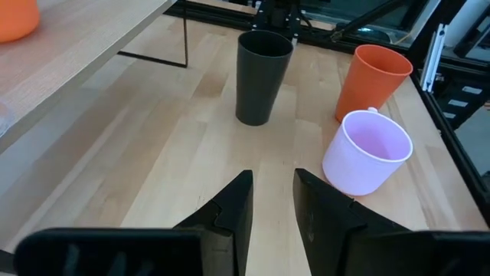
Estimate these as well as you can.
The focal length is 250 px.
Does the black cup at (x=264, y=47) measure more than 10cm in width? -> no
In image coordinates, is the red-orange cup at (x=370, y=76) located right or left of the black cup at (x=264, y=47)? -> right
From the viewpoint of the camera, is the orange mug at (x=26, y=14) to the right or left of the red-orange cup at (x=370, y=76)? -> left
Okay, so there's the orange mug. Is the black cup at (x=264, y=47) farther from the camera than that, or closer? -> farther
